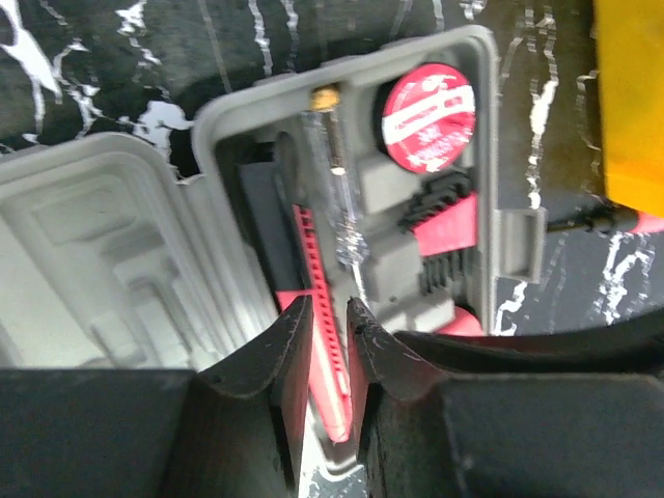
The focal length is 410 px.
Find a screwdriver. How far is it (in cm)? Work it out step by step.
Pixel: (612, 218)
Endpoints: (604, 207), (605, 235)
Size in the image = √((605 - 604)² + (235 - 207)²) = 28 px
Real size ≈ 2.0 cm
Distance from the camera = focal length × real size / size in the image = 410 × 2.0 / 28 = 29.3 cm
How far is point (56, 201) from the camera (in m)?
0.12
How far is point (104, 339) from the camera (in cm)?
14.6
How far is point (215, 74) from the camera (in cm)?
13.6
